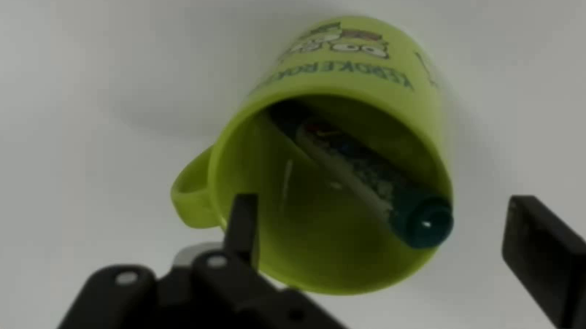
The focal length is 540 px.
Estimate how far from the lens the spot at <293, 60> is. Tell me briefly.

It's about 7.6 in away.

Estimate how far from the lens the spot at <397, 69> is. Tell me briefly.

It's about 7.1 in away.

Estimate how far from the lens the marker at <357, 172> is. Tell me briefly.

It's about 7.0 in away.

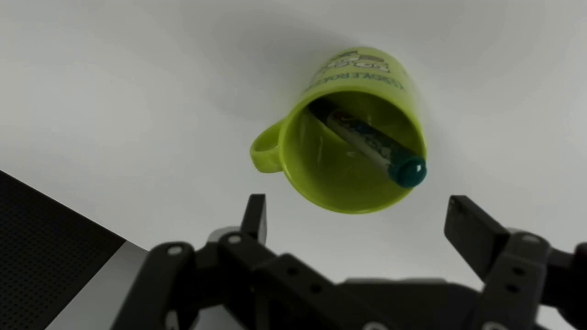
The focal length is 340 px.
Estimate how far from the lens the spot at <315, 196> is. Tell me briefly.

It's about 8.5 in away.

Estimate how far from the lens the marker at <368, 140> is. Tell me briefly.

It's about 7.9 in away.

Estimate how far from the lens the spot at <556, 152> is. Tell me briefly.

It's about 10.1 in away.

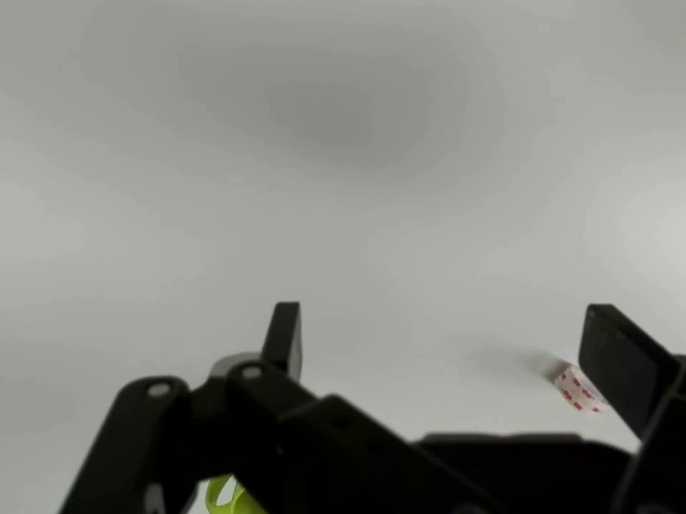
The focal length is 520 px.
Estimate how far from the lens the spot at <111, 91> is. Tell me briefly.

It's about 14.8 in away.

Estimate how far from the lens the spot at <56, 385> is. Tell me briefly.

It's about 19.4 in away.

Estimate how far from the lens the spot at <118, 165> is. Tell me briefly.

It's about 15.7 in away.

